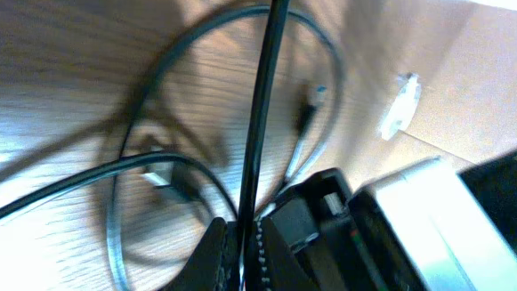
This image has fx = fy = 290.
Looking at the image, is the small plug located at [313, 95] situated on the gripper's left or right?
right

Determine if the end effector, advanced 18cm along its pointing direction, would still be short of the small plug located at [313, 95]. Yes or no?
no

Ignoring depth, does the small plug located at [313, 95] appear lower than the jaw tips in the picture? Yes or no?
no

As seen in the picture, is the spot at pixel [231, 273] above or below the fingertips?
below

